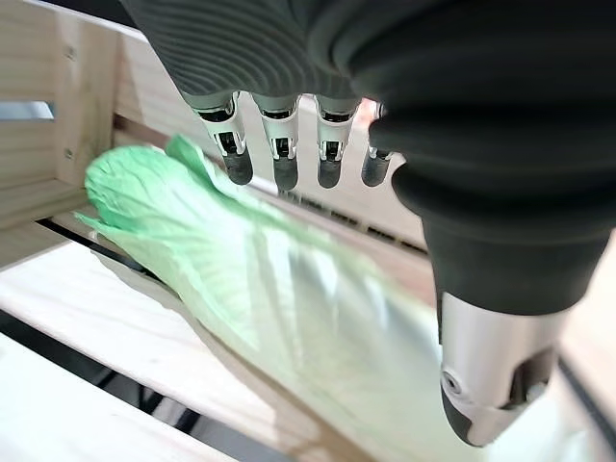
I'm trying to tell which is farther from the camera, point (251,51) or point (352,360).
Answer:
Point (352,360)
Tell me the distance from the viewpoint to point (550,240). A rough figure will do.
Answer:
54 mm
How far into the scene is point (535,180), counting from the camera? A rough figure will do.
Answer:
50 mm
